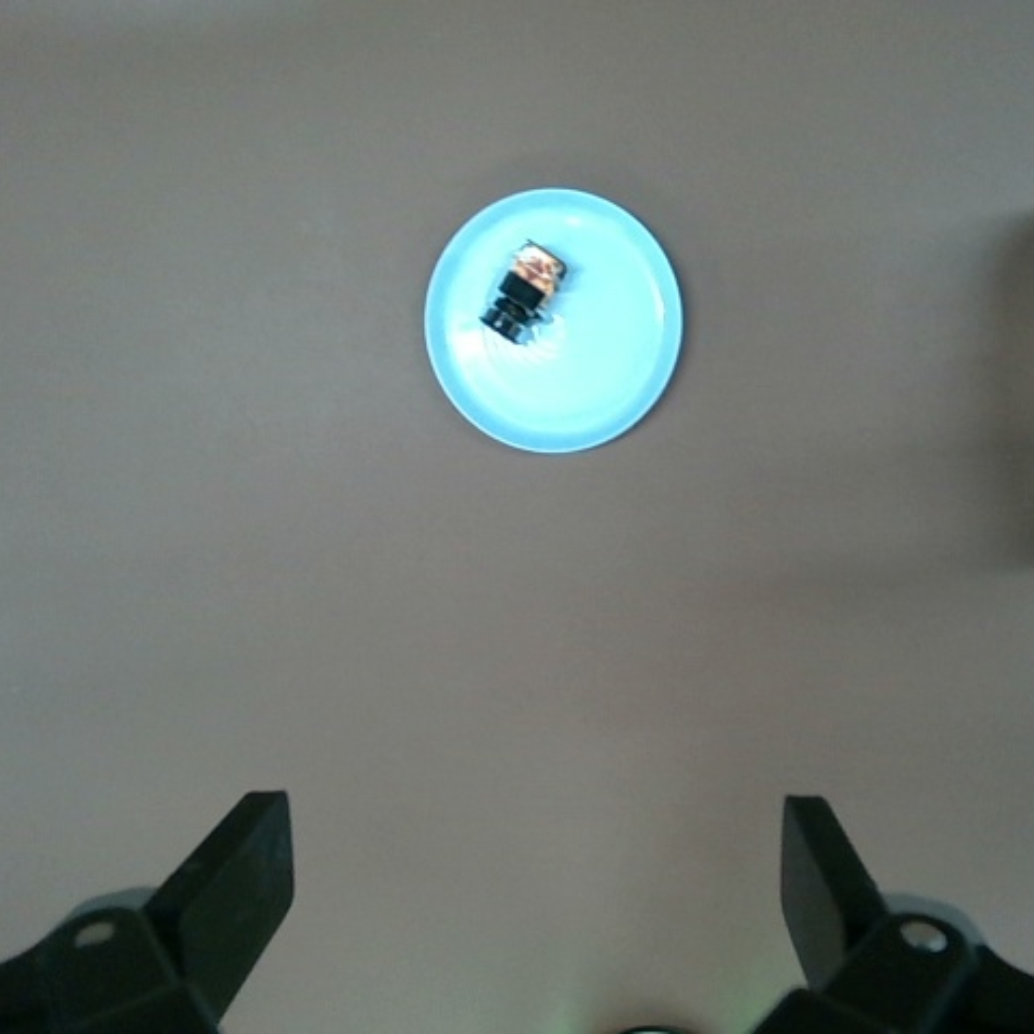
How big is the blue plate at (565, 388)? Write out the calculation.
Physical span ≈ 18.5 cm
Opposite edges: (553, 190), (553, 451)
Span in pixels = 451 − 190 = 261 px
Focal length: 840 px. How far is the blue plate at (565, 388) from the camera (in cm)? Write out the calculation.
Distance = focal length × physical span / span in pixels = 840 × 18.5 / 261 = 59.5 cm
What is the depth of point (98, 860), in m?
0.72
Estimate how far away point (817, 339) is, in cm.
60.4
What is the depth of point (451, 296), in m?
0.61
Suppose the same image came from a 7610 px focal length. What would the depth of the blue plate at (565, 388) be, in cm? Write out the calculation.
Distance = focal length × physical span / span in pixels = 7610 × 18.5 / 261 = 539.4 cm
